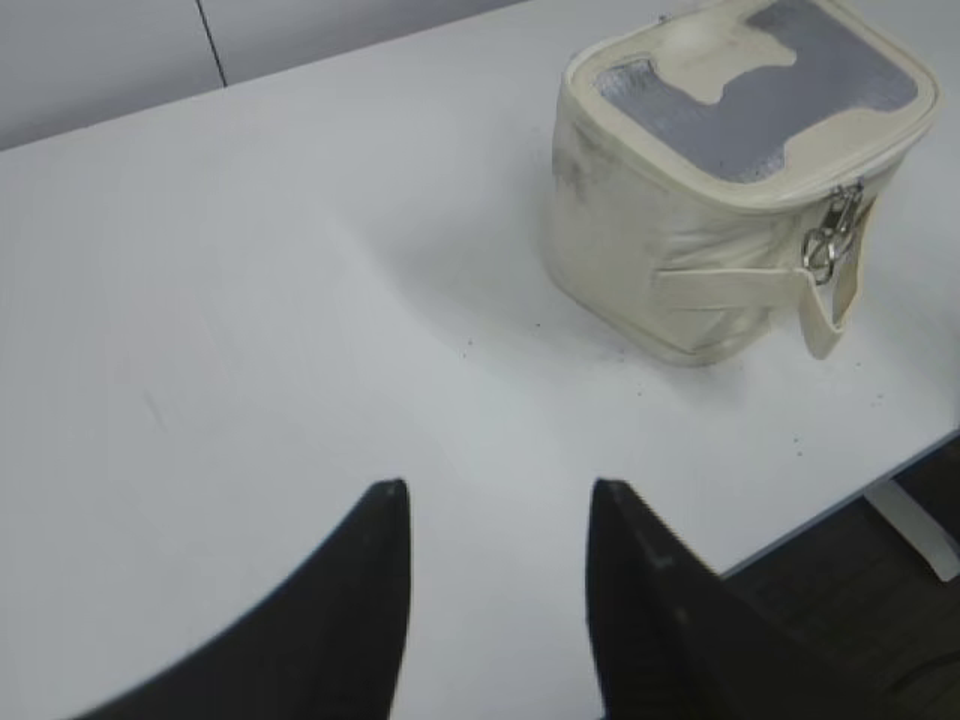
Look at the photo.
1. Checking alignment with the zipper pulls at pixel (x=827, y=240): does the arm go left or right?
right
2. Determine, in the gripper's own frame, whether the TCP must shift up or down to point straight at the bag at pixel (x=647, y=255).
down
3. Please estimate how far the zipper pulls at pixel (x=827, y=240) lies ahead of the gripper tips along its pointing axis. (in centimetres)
27.1 cm
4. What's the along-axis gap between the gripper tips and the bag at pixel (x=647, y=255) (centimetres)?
28.1 cm
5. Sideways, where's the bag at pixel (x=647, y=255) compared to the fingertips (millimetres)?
85 mm right
